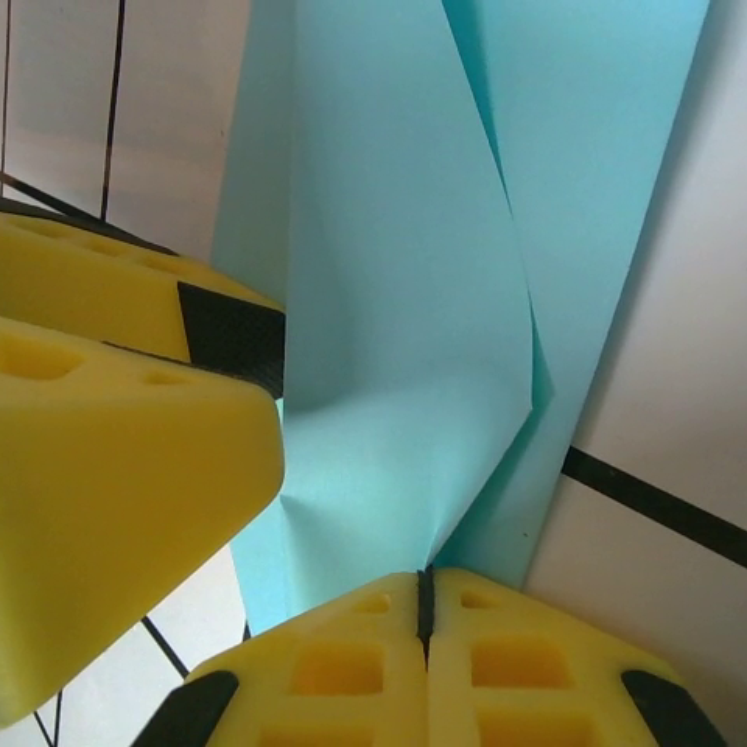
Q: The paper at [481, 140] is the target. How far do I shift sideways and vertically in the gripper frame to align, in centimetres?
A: 0.7 centimetres to the right / 6.4 centimetres up
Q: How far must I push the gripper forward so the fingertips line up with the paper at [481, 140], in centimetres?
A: about 2.1 centimetres
